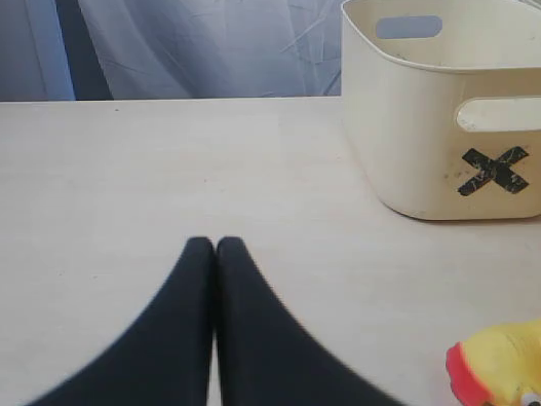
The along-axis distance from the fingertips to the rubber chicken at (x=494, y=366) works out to 4.6 inches.
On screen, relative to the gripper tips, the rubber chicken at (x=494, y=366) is lower.
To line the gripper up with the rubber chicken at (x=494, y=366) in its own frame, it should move 6.0 inches to the right and 5.7 inches down.
